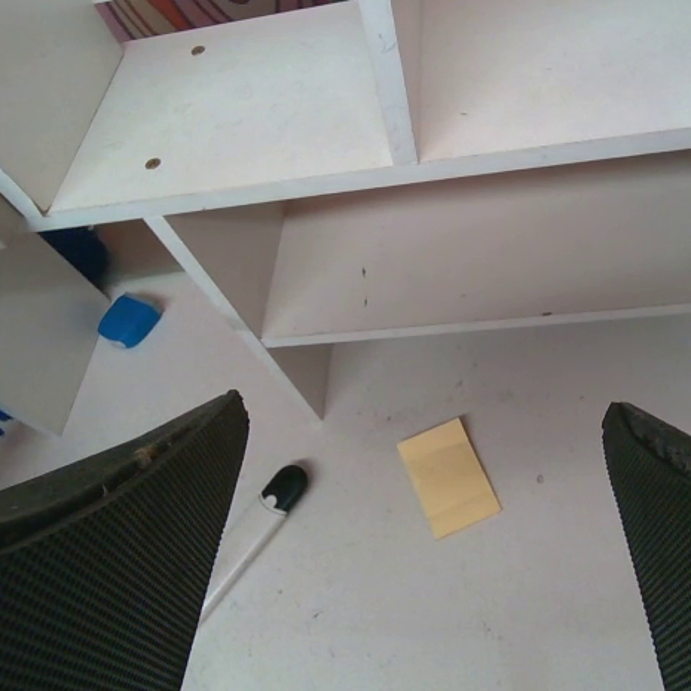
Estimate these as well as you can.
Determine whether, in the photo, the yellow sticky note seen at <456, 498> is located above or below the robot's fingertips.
In the photo, the yellow sticky note seen at <456, 498> is below the robot's fingertips.
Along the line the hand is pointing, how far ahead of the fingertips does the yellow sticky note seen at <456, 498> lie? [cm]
That'd be 10.2cm.
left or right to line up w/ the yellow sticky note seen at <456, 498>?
Hmm, right.
